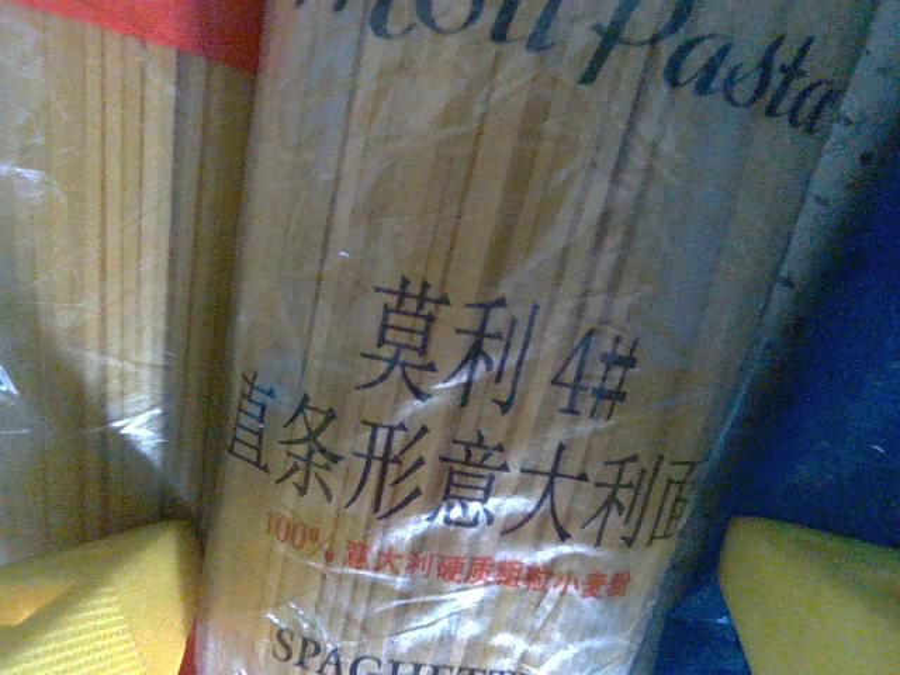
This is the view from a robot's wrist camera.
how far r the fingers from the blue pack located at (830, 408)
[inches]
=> Approximately 2.4 in
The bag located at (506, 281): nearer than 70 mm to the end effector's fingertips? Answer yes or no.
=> Yes
